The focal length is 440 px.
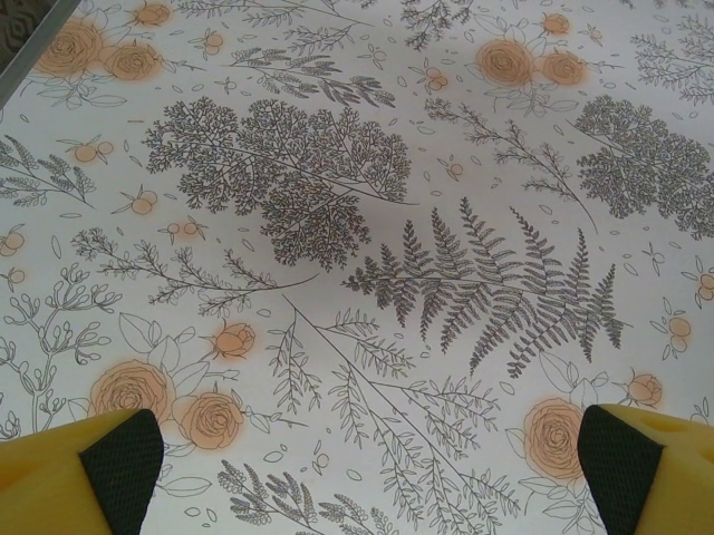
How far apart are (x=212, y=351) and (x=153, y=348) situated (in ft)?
0.097

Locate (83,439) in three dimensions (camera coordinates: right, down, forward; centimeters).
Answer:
(-4.9, 3.0, 7.6)

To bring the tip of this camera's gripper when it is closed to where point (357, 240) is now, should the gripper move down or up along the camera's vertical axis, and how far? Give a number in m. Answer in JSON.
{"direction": "up", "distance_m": 0.050}

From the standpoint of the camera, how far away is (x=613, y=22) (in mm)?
314

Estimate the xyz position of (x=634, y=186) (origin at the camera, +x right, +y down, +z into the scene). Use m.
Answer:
(0.173, -0.052, 0.273)

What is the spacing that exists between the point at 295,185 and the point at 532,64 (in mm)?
186

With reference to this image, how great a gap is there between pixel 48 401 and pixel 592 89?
14.60 inches

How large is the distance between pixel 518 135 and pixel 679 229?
0.377ft

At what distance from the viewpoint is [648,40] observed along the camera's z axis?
1.022 ft

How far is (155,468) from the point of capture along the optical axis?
93 mm

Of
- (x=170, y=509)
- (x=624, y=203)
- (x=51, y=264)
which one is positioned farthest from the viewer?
(x=624, y=203)

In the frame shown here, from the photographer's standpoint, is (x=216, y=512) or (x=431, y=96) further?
(x=431, y=96)

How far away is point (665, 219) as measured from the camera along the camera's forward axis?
0.267 meters

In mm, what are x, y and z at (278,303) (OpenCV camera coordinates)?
(-44, 19, 231)

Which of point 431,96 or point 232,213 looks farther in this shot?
point 431,96

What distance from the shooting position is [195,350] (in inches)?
8.67

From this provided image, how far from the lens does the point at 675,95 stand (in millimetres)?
298

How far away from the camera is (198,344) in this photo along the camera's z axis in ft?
0.726

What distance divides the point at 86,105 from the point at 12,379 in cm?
15.9

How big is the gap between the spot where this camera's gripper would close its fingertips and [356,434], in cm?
13.0

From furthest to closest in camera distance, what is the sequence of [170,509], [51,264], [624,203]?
[624,203], [51,264], [170,509]

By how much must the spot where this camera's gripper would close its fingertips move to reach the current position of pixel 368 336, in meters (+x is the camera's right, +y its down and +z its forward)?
(0.002, 0.001, 0.136)

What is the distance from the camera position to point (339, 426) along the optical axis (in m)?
0.215

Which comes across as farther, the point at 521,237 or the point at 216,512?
the point at 521,237

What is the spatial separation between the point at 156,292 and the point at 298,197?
9.2 cm

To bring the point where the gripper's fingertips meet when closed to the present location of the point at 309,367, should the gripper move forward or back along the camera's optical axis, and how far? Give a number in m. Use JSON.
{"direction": "forward", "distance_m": 0.129}

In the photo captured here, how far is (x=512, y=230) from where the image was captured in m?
0.256
